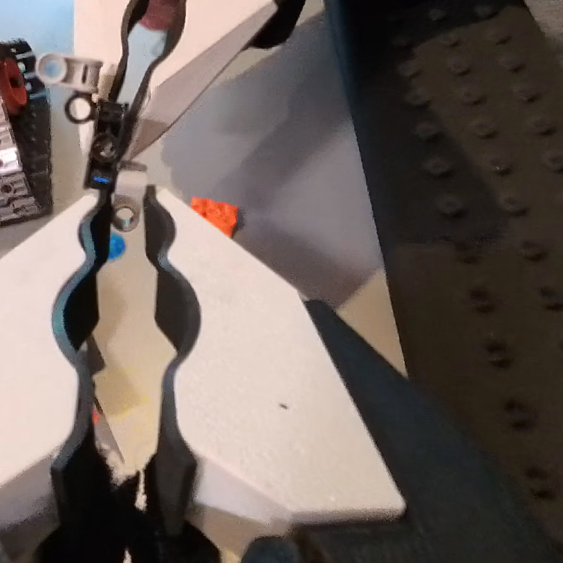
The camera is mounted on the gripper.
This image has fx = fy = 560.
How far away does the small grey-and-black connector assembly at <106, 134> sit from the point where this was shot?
Around 5.3 in
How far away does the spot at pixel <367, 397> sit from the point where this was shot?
Around 3.3 in
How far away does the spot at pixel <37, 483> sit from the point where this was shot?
Around 2.5 in
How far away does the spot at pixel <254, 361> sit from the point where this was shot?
Around 3.4 in
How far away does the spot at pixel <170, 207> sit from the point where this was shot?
Around 4.7 in
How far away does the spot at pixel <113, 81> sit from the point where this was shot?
Around 5.6 in
